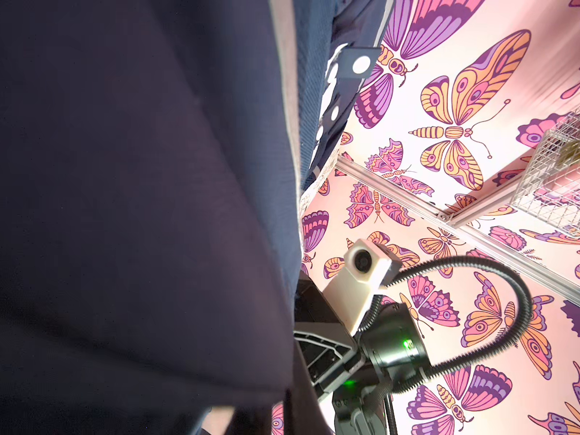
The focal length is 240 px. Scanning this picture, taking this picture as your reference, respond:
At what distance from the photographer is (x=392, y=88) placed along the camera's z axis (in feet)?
1.72

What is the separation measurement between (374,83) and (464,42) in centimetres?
17.2

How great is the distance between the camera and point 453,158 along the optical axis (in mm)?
589

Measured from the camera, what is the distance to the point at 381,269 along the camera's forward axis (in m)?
0.22

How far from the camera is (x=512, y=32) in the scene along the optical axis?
1.151ft

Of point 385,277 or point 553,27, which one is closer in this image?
point 385,277

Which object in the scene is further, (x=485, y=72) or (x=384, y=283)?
(x=485, y=72)

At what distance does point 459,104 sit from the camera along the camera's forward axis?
0.47 m

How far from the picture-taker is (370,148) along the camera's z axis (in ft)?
2.36

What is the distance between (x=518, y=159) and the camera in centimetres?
50.0

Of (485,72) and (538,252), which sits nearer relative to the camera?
(485,72)

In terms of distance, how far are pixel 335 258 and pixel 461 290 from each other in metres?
0.36

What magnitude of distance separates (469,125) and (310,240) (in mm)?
491

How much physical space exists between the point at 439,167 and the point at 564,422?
25.12 inches

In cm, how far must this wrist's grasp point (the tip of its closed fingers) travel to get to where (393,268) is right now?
16.1

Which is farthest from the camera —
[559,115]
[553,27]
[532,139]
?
[532,139]

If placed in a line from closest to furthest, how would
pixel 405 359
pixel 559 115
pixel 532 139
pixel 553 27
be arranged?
pixel 405 359 → pixel 553 27 → pixel 559 115 → pixel 532 139

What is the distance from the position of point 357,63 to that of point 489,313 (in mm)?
813

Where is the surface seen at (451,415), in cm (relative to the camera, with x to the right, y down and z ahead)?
(40.8, 47.0, 64.6)

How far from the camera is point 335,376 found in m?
0.21

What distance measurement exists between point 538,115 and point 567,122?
0.117ft

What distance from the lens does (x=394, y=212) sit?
806 mm

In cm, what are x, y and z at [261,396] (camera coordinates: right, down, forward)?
(-0.8, 4.9, 7.1)

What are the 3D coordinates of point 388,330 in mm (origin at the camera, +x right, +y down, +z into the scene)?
(101, 110, 260)

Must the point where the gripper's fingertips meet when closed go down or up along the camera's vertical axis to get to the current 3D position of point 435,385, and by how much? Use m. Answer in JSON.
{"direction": "down", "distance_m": 0.365}

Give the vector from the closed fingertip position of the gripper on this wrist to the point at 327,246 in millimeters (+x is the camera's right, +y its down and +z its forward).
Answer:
(124, 39, 703)
